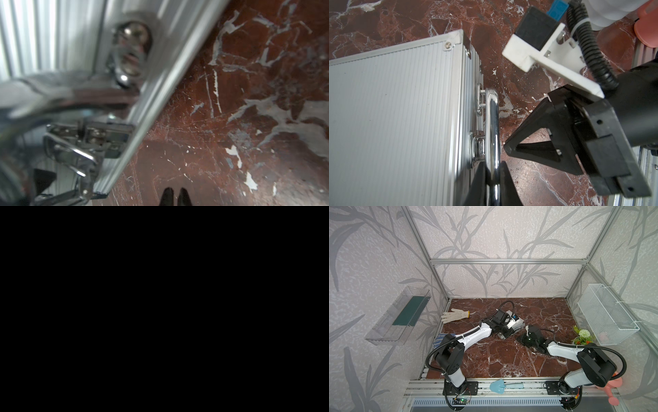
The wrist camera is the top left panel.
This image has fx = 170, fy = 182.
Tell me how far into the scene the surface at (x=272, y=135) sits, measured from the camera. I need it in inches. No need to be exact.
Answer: 4 in
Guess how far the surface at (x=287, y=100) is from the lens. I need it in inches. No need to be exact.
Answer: 4 in
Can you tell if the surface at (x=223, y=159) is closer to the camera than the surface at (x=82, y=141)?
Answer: nope
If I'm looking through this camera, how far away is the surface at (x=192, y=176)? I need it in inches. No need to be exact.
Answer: 7 in
